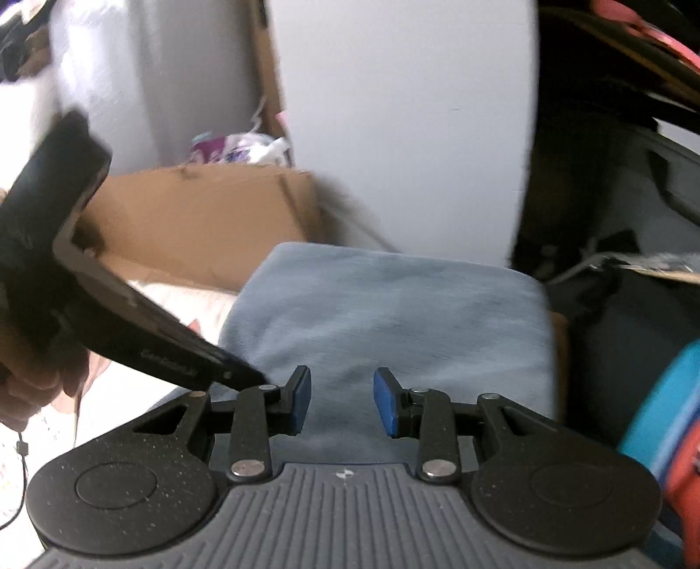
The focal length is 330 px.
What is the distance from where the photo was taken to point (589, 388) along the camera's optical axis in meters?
0.22

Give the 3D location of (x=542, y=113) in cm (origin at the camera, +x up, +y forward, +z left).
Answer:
(26.8, 35.6, -28.2)

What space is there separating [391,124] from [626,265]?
349 mm

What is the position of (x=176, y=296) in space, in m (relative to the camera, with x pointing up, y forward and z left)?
(0.000, 0.509, 0.299)

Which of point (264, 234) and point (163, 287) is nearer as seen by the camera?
point (264, 234)

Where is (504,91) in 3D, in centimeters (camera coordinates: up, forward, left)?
(16.9, 20.6, -12.8)

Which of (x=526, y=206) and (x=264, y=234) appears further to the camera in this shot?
(x=526, y=206)

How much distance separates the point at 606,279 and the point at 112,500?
420 millimetres

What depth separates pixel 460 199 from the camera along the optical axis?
28.8 centimetres

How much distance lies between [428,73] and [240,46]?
1.827 ft

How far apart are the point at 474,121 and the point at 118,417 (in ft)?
1.72

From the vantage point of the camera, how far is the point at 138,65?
377 millimetres

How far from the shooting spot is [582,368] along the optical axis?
0.24 m

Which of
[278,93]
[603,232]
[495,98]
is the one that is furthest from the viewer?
[278,93]

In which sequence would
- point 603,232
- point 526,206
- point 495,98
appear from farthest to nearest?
1. point 526,206
2. point 603,232
3. point 495,98

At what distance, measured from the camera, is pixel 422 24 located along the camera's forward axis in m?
0.19

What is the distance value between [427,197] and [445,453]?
10.91 inches

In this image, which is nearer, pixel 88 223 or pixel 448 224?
pixel 448 224

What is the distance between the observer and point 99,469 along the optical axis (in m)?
0.04

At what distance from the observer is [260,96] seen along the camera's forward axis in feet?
2.04

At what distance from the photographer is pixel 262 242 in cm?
37.6

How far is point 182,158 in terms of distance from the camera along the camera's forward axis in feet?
1.72

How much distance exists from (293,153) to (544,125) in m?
0.36
